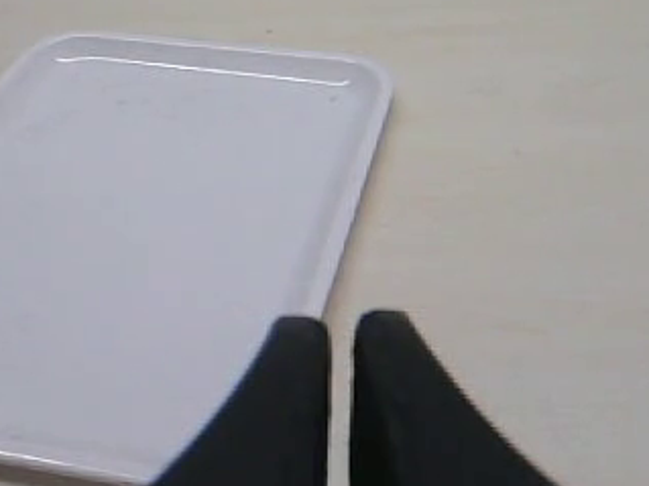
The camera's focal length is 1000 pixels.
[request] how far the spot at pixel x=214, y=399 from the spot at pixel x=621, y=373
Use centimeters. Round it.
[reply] around 14 cm
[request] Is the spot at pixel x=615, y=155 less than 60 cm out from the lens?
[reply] yes
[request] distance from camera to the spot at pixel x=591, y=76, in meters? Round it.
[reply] around 0.51 m
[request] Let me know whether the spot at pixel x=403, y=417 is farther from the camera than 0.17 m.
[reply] no
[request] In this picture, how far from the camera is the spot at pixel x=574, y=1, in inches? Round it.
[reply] around 23 in
